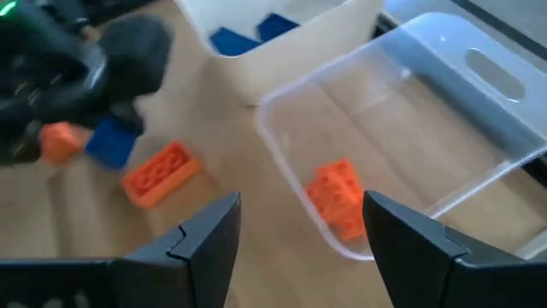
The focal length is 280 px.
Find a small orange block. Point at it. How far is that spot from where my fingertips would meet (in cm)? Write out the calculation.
Where the fingertips would meet: pixel (306, 201), depth ≈ 10.9 cm
Small orange block: pixel (169, 168), depth ≈ 26.7 cm
Ahead = object depth - fingertip depth = 26.7 - 10.9 = 15.8 cm
Right of the fingertips ≈ -11.7 cm
Down from the fingertips ≈ -0.5 cm
Straight-line distance = √(ahead² + right² + down²) = √(15.8² + (-11.7)² + (-0.5)²) = 19.7 cm
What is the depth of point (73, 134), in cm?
32.2
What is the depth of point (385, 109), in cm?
29.5
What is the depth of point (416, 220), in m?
0.078
